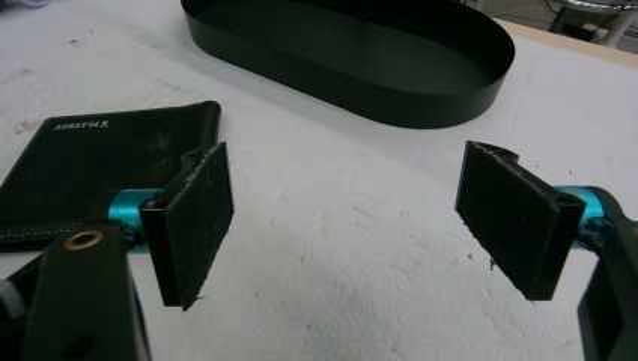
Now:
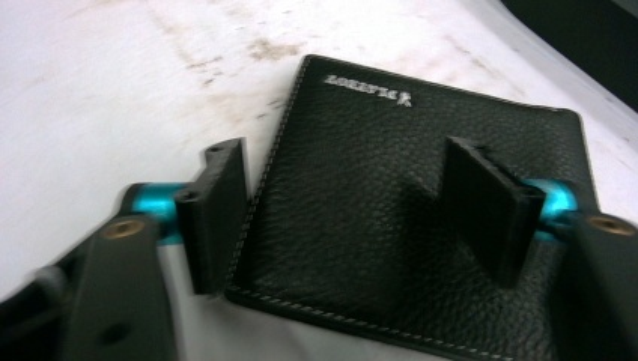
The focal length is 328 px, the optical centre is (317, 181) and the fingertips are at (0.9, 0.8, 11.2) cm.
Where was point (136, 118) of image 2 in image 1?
out of view
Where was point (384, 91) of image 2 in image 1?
[91, 123]
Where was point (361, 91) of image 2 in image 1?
[77, 127]
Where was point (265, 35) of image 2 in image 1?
[24, 119]
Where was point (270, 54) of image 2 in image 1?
[27, 129]
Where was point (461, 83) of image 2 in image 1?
[162, 103]
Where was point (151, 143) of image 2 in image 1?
out of view
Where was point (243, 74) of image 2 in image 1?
[8, 145]
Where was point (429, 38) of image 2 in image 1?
[144, 84]
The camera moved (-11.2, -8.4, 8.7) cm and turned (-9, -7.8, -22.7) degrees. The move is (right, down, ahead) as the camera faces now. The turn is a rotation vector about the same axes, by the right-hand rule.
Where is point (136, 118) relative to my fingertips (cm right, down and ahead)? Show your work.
In image 1: out of view, so can't triangulate
Estimated depth ≈ 12.2 cm
Right of the camera = (x - centre x) · depth / focal length = (136 - 317) · 12.2 / 328 = -6.7 cm
Down from the camera = (y - centre y) · depth / focal length = (118 - 181) · 12.2 / 328 = -2.3 cm
Offset = (right, down, depth) - fingertips = (-6.7, -2.3, 12.2) - (0.9, 0.8, 11.2) = (-7.6, -3.1, 1.0) cm
Between the fingers? no
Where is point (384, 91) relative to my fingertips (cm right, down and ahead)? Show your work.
In image 1: (91, 123)
Lens distortion: small
Without the rotation = (91, 123) rotated by (9, 7.8, 22.7) degrees = (188, 1)
Parallax in x = 188 - 384 = -196 px
Pixels from centre = 188 - 317 = -129 px
Depth = (focal length · move right - pixels from centre · move ahead) / parallax = (328 · (-11.2) - (-129) · 8.7) / (-196) = (-3673.6 - (-1122.3)) / (-196) = -2551.3 / (-196) = 13.0 cm
Right of the camera = (x - centre x) · depth / focal length = (384 - 317) · 13.0 / 328 = 2.7 cm
Down from the camera = (y - centre y) · depth / focal length = (91 - 181) · 13.0 / 328 = -3.6 cm
Offset = (right, down, depth) - fingertips = (2.7, -3.6, 13.0) - (0.9, 0.8, 11.2) = (1.8, -4.4, 1.8) cm
Between the fingers? no
